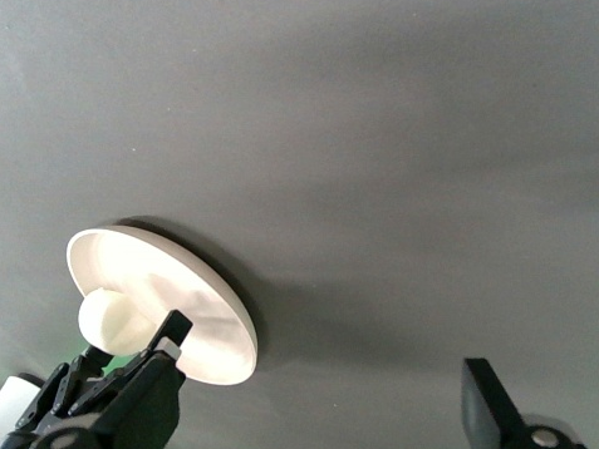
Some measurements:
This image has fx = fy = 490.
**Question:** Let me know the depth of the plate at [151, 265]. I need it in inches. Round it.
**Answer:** 17

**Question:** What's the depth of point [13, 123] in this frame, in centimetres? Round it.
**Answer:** 40

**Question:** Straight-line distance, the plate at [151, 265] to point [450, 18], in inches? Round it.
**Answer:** 13

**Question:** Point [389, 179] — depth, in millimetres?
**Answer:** 274

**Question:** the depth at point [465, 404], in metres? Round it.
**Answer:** 0.14

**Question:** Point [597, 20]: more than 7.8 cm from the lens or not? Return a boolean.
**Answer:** True

